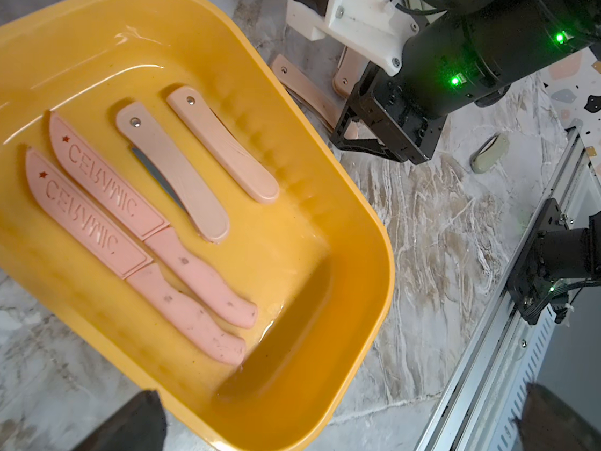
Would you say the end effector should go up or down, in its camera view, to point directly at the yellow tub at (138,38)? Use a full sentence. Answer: From the wrist cam's viewpoint, getting the tool on the yellow tub at (138,38) means going up.
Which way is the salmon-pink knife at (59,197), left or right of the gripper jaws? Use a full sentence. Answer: Aligning the TCP with the salmon-pink knife at (59,197) requires a shift to the left.
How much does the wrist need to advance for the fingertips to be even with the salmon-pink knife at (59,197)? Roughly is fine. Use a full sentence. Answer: Along the tool axis, the salmon-pink knife at (59,197) sits beyond the tool tip by 12 cm.
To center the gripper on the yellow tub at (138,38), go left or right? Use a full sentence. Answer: To bring the tool in line with the yellow tub at (138,38), nudge it left.
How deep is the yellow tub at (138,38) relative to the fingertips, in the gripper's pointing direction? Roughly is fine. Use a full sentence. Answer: The approach-axis offset between the TCP and the yellow tub at (138,38) is 18 cm.
